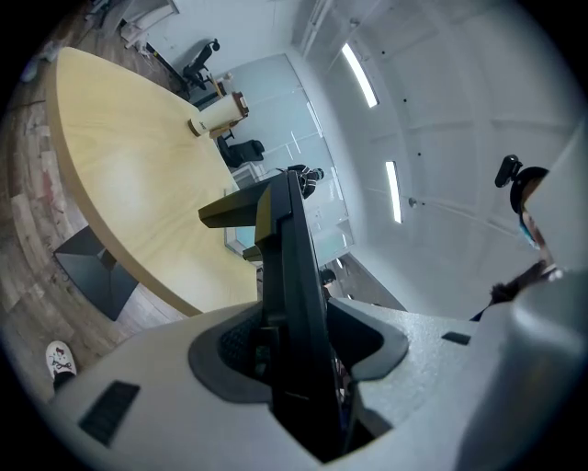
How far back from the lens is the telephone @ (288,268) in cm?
Approx. 10 centimetres.
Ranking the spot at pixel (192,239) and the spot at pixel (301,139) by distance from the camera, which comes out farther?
The spot at pixel (301,139).
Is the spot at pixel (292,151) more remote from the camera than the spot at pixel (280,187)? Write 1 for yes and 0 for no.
1
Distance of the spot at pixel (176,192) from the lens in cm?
Approx. 21 centimetres.
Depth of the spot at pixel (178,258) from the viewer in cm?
Approx. 16 centimetres.
